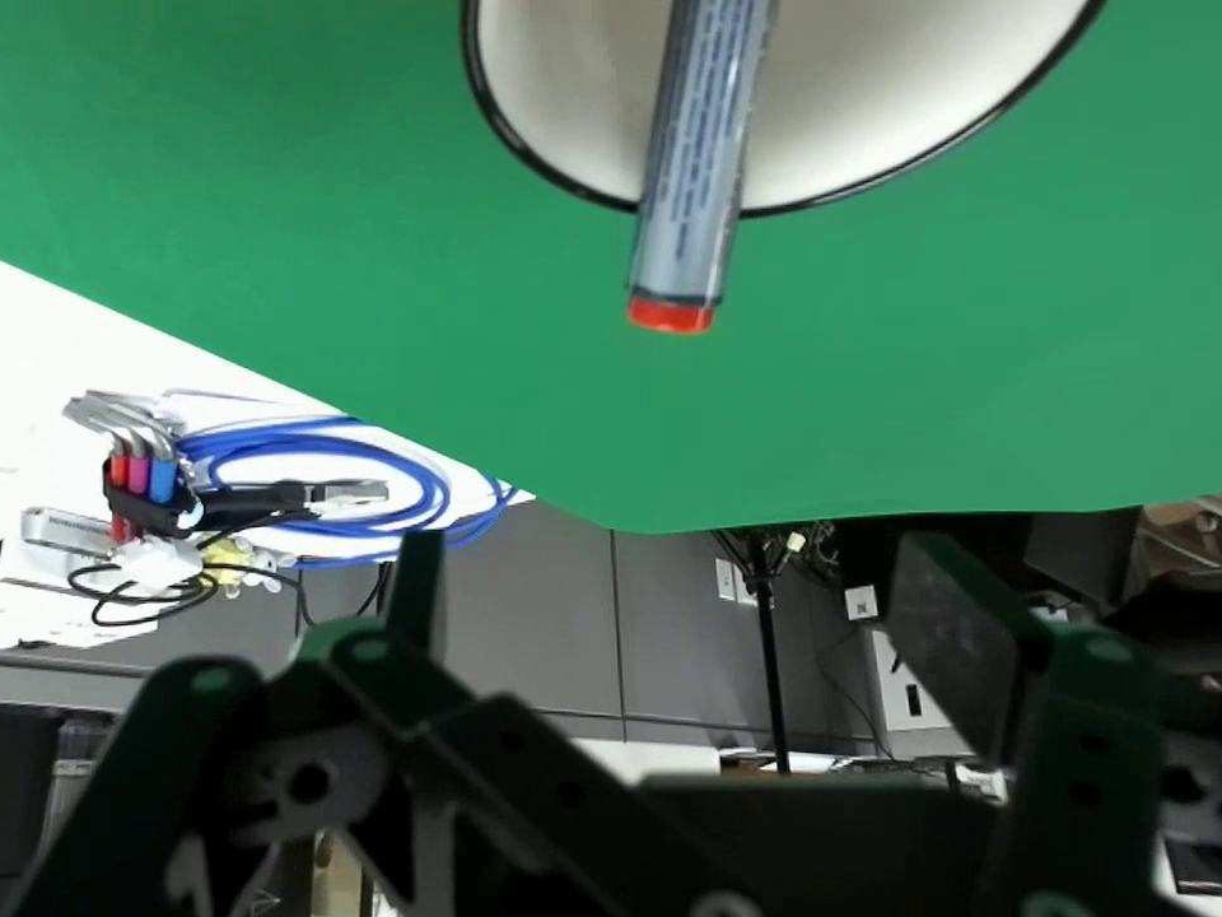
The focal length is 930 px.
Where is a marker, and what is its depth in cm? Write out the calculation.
Pixel: (695, 166)
Endpoints: (648, 155), (741, 170)
Apparent span = √((741 − 648)² + (170 − 155)²) = 94 px
True span ≈ 1.6 cm
Distance from the camera = focal length × true span / apparent span = 930 × 1.6 / 94 = 15.8 cm
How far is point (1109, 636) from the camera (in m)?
0.122
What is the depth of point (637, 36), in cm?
14.9
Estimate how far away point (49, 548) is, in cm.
72.6
